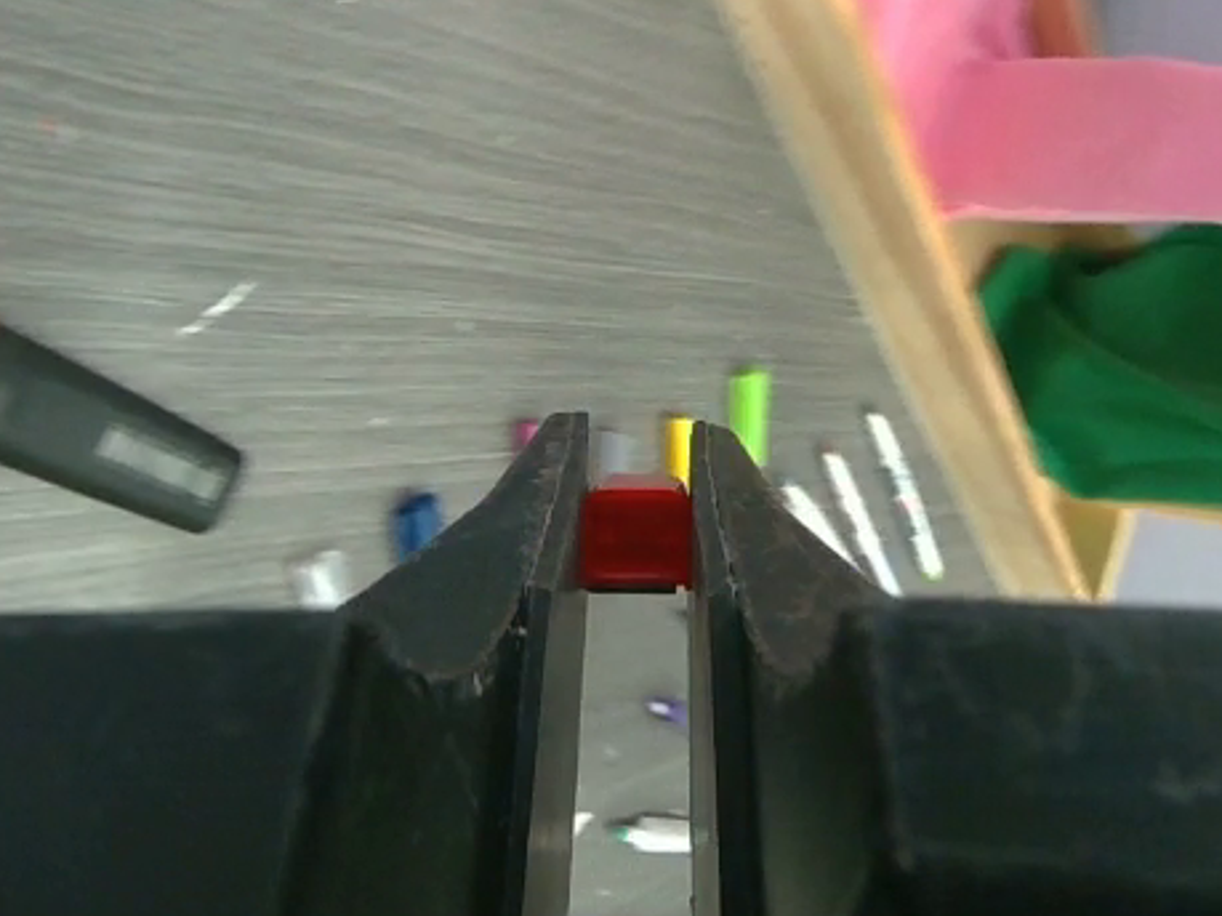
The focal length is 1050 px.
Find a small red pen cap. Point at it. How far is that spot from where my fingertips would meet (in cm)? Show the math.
Where the fingertips would meet: at (628, 439), depth ~ 14.9 cm
Small red pen cap: at (637, 536), depth ~ 12.4 cm
Forward = object depth - fingertip depth = 12.4 - 14.9 = -2.5 cm
Right of the fingertips ~ 0.1 cm
Down from the fingertips ~ 0.9 cm
Total distance = sqrt(forward**2 + right**2 + down**2) = sqrt((-2.5)**2 + 0.1**2 + 0.9**2) = 2.7 cm
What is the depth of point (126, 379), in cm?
25.6
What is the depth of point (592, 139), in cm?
37.7
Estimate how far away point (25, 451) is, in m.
0.227
